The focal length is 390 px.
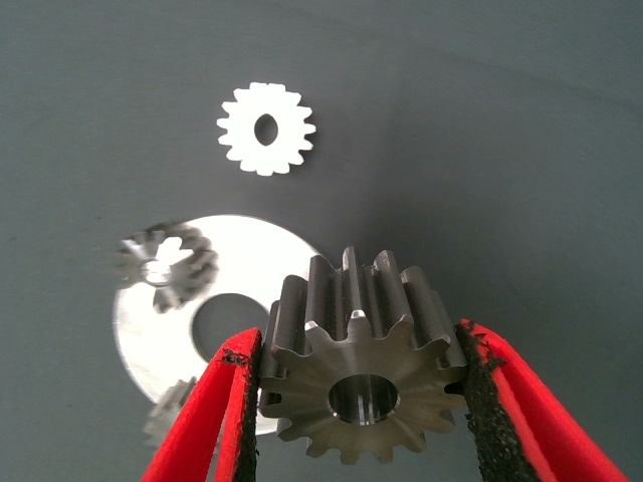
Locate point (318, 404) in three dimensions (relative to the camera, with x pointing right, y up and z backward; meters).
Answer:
(-0.002, -0.038, -0.087)

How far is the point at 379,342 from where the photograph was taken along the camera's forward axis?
0.08 meters

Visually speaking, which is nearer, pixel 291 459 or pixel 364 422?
pixel 364 422

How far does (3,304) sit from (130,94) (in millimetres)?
141

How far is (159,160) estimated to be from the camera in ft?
0.65

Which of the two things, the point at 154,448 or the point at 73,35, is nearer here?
the point at 73,35

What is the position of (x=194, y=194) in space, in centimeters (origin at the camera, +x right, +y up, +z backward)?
(-7.1, 2.2, -20.4)

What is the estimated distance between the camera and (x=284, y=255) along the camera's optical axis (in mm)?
207

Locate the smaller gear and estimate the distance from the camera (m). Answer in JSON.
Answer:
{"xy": [358, 362], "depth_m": 0.081}

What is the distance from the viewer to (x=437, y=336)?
0.260ft

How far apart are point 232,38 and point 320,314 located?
0.16 meters

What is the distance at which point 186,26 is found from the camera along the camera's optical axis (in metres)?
0.18

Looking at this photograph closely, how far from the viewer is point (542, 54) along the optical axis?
0.19 meters

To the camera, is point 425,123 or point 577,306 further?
point 577,306

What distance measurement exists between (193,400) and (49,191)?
0.623ft

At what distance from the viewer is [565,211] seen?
209mm

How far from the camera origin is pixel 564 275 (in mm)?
217

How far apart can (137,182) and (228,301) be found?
0.08 meters
